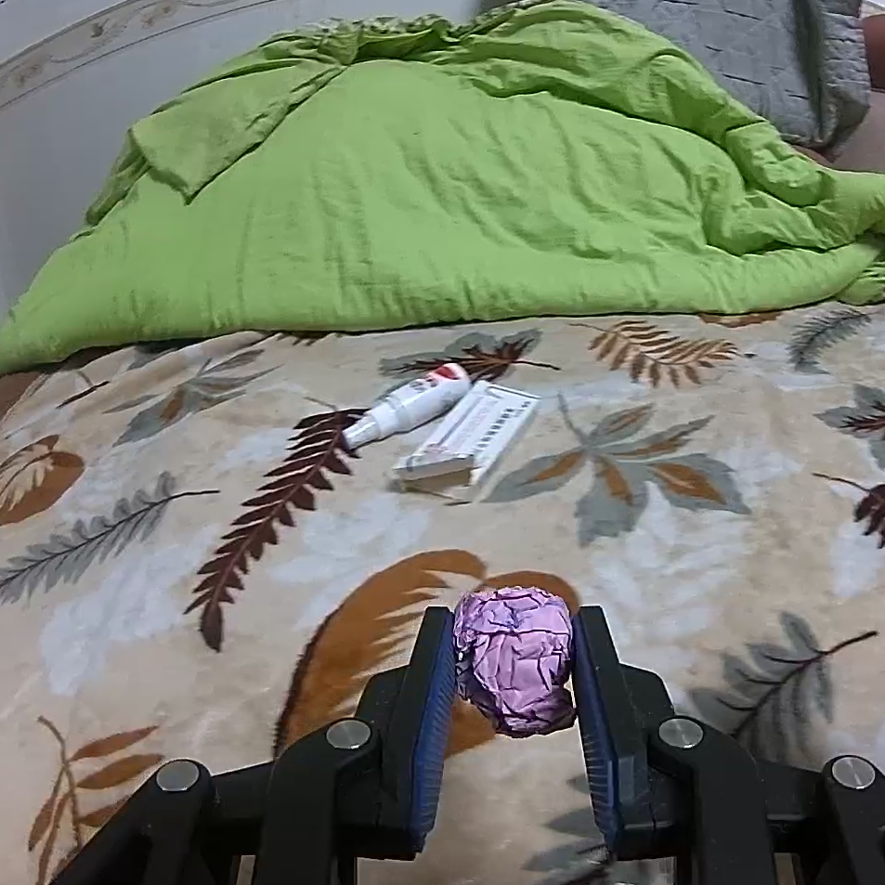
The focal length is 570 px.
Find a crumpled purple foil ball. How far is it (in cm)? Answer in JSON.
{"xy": [514, 671], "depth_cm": 10.5}
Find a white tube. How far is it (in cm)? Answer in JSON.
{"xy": [409, 409], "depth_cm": 38.7}
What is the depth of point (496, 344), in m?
0.52
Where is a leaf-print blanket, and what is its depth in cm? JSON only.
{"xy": [705, 527], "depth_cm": 30.6}
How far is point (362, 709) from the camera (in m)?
0.09
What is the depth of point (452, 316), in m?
0.56
